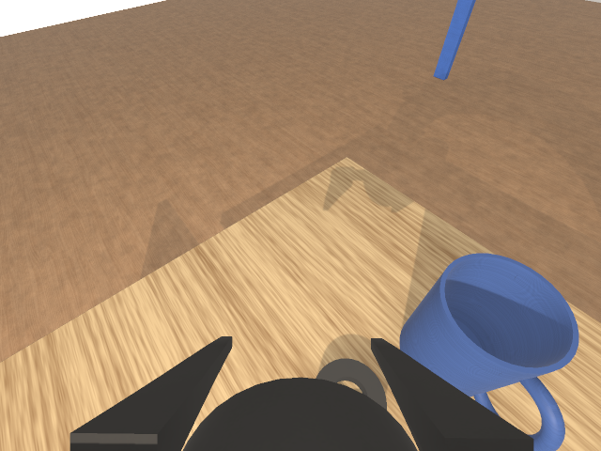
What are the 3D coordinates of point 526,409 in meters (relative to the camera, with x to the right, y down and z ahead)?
(0.190, 0.154, 0.232)

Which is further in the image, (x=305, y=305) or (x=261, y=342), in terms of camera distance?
(x=305, y=305)

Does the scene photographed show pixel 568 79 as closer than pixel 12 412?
No

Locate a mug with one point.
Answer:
(501, 327)

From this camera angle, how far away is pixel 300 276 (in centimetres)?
31.7

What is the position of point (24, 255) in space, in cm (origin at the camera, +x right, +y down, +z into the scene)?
(-110.6, 11.9, 110.8)

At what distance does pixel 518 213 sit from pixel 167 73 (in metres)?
2.44

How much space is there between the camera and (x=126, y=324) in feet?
0.95

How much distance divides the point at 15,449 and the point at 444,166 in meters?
1.53

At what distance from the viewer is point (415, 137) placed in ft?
4.92

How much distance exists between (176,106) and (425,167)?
5.171 ft

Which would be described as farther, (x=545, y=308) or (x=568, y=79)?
(x=568, y=79)

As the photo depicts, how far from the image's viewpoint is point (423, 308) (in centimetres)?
21.1

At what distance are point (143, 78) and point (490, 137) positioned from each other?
7.800 feet

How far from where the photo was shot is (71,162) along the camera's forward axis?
147.7 centimetres

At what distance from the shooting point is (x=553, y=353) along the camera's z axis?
0.559ft

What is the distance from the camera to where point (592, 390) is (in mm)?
238

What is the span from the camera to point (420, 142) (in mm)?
1471
